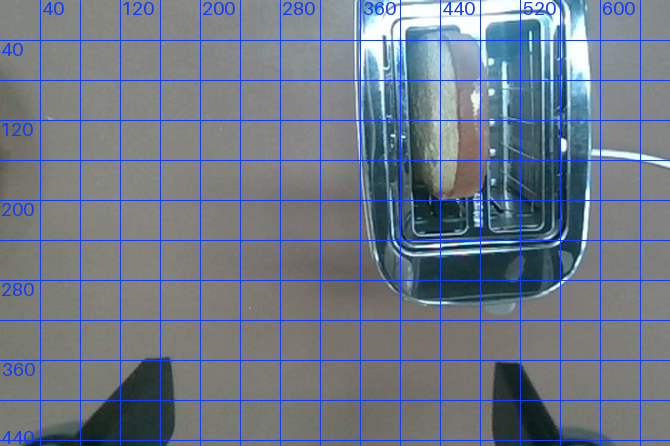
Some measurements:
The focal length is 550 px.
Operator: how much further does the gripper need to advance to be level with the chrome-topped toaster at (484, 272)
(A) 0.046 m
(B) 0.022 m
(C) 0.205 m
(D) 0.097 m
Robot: (C)
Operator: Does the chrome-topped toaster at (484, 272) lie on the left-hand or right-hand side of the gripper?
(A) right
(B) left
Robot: (A)
